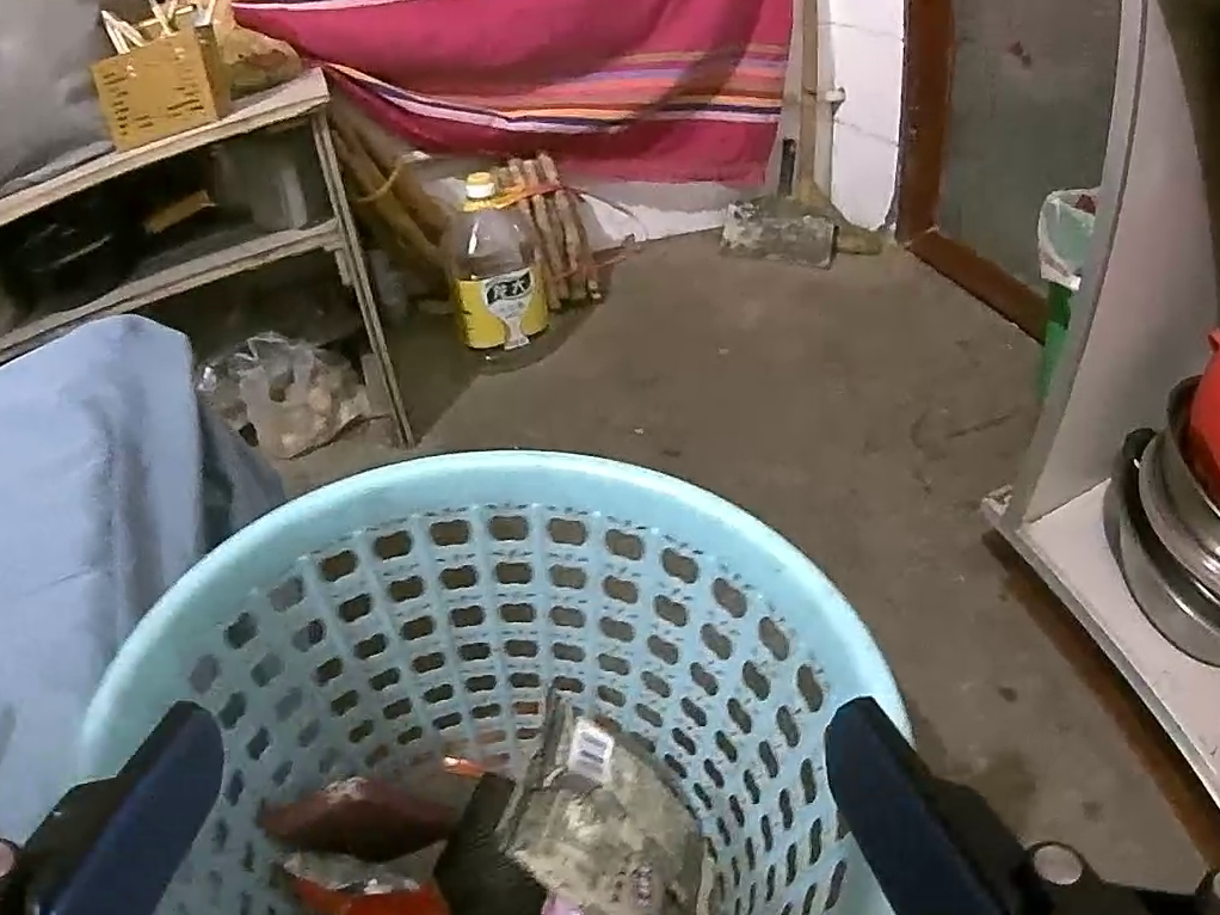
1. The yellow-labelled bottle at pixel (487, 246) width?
14.6 cm
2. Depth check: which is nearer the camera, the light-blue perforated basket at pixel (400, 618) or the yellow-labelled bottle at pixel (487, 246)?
the light-blue perforated basket
